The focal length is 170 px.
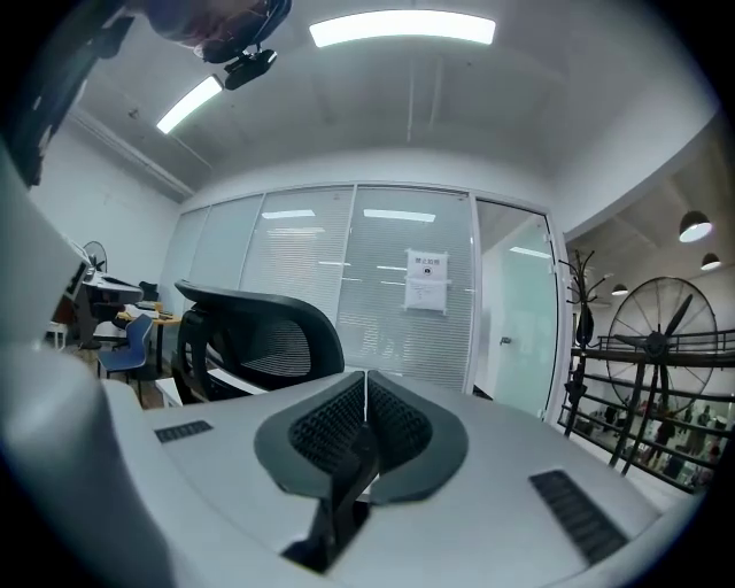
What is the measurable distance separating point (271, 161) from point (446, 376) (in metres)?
3.012

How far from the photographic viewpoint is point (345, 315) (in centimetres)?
135.4

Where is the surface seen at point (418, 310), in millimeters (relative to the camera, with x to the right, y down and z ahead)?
(383, 140, 1305)

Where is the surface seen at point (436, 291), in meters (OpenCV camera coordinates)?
(0.533, -0.011, 1.308)

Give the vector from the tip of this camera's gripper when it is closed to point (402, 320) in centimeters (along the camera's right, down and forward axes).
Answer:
(26.5, 16.6, 120.1)

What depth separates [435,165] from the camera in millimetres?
1457

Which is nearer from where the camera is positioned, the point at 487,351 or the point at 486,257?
the point at 486,257

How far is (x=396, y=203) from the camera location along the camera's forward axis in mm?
1446

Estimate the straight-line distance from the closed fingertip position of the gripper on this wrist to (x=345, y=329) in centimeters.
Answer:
126.9

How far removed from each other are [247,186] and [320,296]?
1.797 metres

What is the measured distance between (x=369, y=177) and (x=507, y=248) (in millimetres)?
1475

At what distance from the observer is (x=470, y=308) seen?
1.264 metres

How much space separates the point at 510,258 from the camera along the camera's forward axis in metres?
1.316

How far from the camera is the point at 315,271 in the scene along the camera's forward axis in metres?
1.430

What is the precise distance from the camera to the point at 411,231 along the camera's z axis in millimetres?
1394

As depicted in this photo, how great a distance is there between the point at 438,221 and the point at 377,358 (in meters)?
1.257

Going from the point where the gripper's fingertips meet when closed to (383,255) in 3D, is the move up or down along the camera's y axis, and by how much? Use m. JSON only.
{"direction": "up", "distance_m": 0.355}

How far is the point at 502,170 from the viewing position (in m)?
1.357

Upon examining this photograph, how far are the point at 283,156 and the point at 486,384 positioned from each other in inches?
144.90

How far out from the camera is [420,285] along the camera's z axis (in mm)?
1326

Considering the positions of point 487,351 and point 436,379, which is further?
point 487,351

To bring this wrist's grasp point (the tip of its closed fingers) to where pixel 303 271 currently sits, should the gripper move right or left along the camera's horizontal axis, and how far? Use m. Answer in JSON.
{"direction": "left", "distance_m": 0.557}

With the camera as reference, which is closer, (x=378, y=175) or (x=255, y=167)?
(x=378, y=175)

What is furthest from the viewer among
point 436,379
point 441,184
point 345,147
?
point 345,147

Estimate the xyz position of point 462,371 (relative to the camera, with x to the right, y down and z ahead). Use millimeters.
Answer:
(737, 626, 1206)

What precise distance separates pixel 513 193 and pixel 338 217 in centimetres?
179.0

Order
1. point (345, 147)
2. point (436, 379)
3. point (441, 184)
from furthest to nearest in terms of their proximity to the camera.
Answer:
point (345, 147) → point (441, 184) → point (436, 379)
